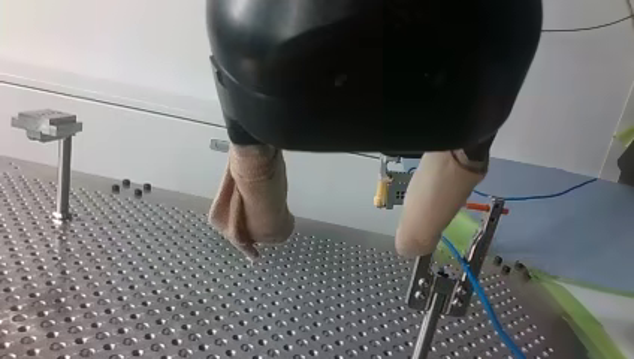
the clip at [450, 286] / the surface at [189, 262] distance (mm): 300
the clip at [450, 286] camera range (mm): 224
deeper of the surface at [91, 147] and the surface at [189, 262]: surface at [91, 147]
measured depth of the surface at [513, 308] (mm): 491
